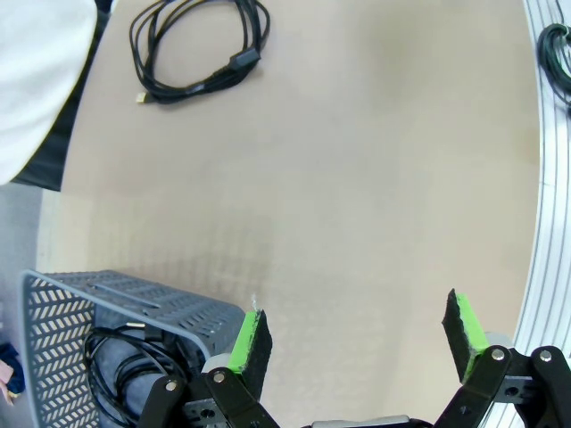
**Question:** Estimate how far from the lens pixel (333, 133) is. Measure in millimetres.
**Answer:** 321 mm

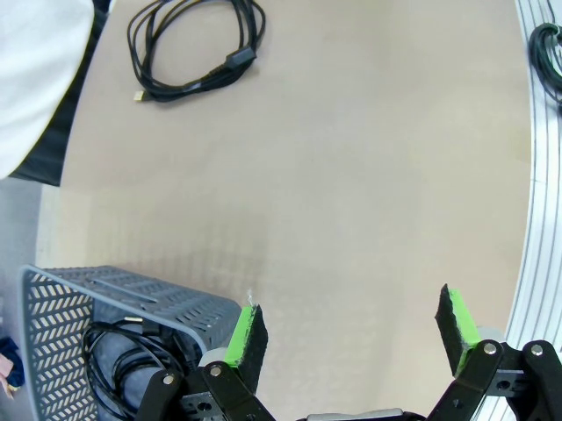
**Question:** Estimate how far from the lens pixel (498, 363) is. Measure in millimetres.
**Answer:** 73 mm

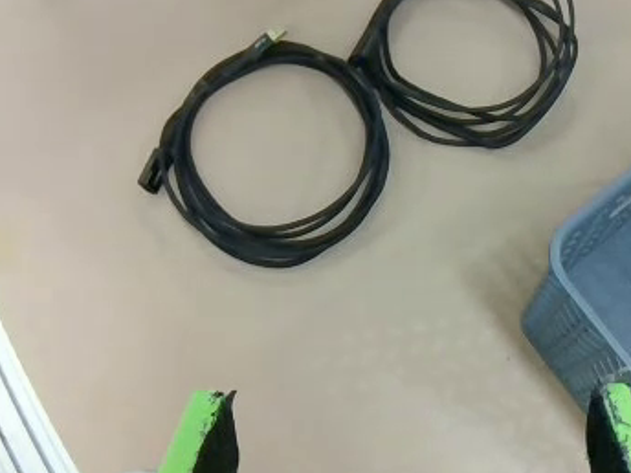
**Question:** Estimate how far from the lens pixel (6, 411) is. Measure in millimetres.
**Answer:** 564 mm

